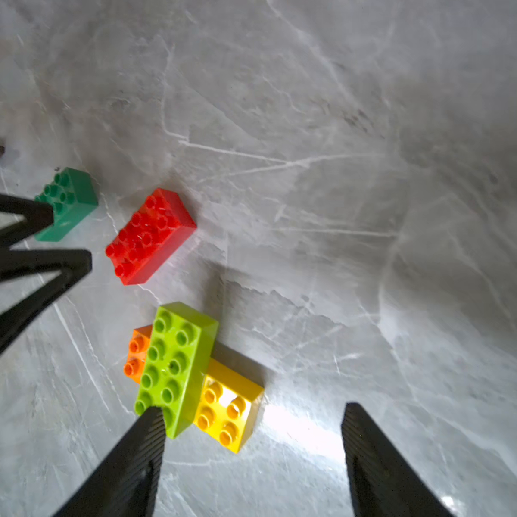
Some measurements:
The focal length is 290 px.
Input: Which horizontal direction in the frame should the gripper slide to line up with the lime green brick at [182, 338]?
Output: left
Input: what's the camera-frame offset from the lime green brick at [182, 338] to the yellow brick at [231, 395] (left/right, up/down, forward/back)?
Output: right by 26 millimetres / down by 33 millimetres / forward by 8 millimetres
